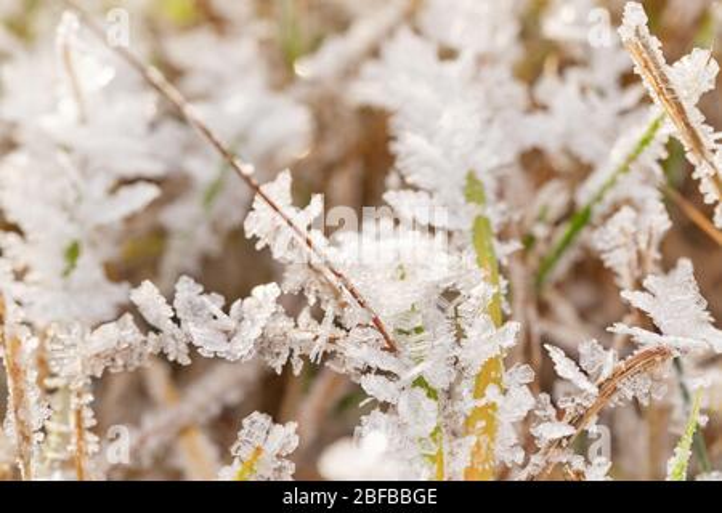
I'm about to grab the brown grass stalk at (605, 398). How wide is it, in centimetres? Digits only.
0.3
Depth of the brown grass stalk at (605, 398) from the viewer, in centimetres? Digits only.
26.3
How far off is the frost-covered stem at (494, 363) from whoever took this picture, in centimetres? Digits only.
27.0
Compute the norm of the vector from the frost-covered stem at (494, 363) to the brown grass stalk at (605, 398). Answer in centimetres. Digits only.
1.9
